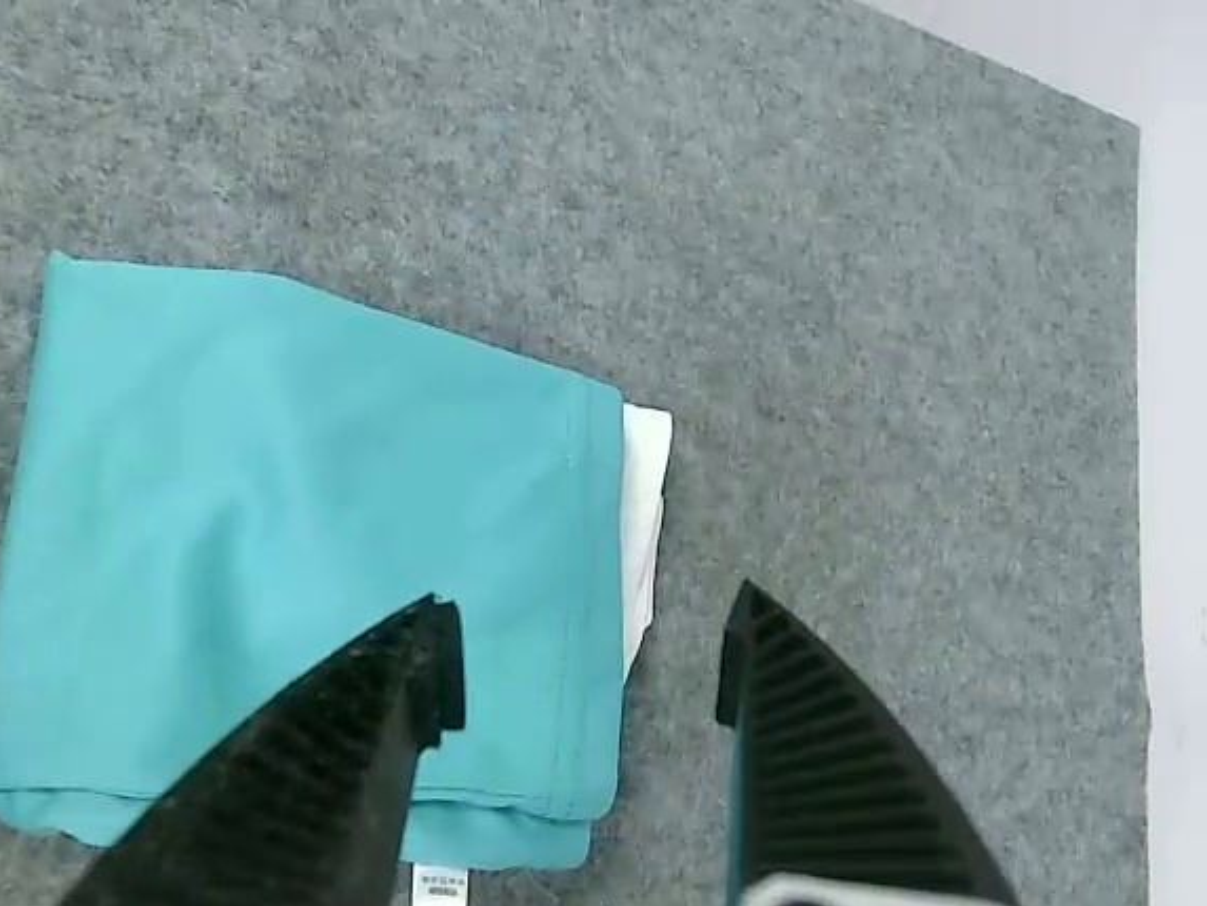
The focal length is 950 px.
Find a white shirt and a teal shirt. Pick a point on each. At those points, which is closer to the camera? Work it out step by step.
White shirt: pixel (647, 504), depth ≈ 31.2 cm
Teal shirt: pixel (281, 550), depth ≈ 25.2 cm
Depths: 25.2 < 31.2
Closer: teal shirt
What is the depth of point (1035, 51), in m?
0.461
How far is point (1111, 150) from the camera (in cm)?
46.5
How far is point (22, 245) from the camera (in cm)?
28.0
